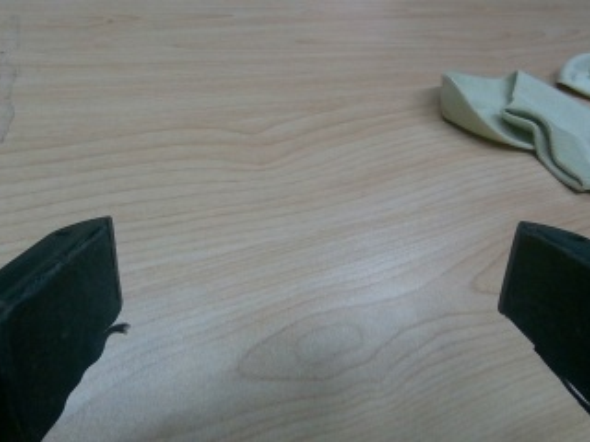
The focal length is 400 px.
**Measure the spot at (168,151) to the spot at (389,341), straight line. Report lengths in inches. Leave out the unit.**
5.2

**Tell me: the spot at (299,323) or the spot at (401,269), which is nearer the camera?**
spot at (299,323)

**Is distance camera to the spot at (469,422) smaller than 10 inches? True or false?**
true

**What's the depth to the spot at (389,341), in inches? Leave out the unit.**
5.5

